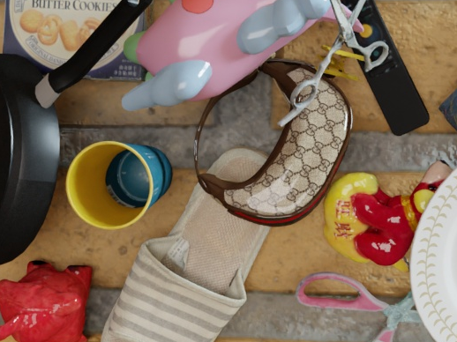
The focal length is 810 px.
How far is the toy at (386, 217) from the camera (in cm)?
77.2
